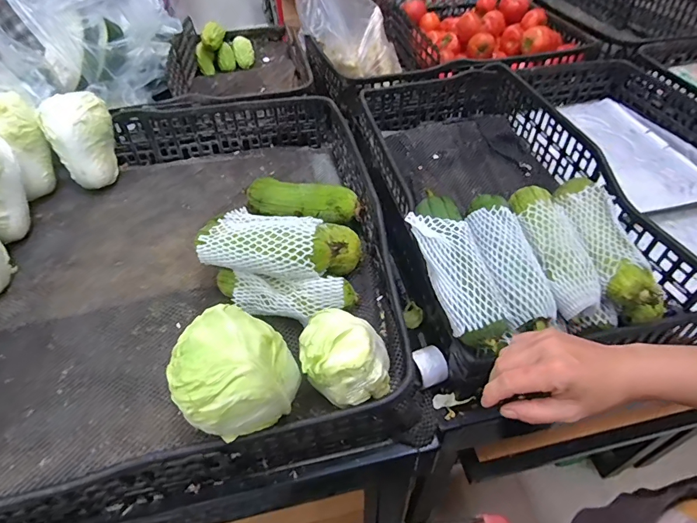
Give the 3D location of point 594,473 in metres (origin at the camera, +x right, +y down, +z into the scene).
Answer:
(0.722, 0.621, 1.222)

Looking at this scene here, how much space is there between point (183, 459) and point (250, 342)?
0.529 feet

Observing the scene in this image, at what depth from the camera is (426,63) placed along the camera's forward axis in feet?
3.29

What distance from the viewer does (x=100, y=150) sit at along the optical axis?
30.17 inches

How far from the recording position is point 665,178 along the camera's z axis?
2.599ft

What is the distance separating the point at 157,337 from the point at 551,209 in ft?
1.92

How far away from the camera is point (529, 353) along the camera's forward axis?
35.7 cm

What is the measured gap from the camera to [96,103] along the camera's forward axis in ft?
2.50

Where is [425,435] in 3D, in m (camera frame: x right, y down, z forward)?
(0.102, 0.229, 0.547)

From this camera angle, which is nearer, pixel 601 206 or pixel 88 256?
pixel 601 206

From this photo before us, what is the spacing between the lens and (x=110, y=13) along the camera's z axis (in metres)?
0.91

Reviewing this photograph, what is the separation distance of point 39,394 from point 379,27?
1.00 meters

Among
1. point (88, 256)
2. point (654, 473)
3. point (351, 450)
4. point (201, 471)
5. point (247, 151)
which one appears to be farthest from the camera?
point (654, 473)

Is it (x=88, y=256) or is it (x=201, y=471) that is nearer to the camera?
(x=201, y=471)

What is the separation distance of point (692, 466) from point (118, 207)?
61.98 inches

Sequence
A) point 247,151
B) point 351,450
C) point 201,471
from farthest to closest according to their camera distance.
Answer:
point 247,151 → point 351,450 → point 201,471

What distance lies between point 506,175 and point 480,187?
0.06 metres

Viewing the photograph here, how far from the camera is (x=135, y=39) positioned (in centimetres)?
89.5

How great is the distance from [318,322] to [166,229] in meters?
0.40

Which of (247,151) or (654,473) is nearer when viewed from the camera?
(247,151)

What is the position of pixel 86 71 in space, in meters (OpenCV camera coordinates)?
(-0.537, -0.390, 0.854)

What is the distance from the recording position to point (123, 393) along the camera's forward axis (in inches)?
20.80

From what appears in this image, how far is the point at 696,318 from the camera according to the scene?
1.795 ft
